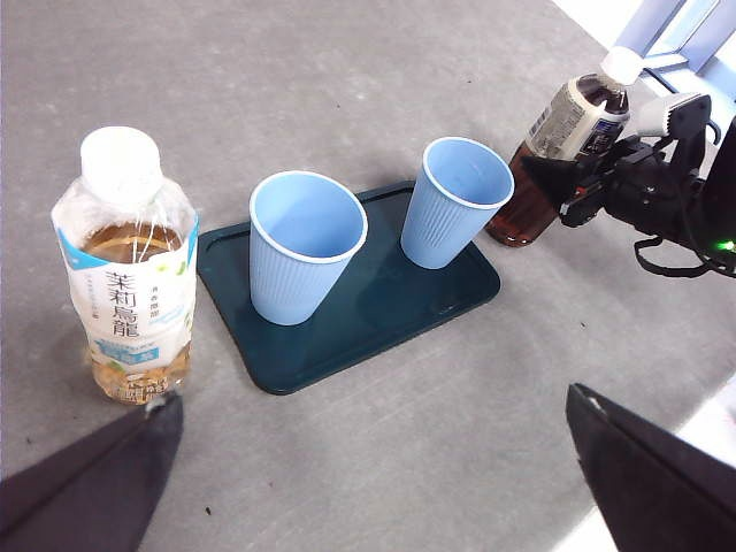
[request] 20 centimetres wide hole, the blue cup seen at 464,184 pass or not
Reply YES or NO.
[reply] YES.
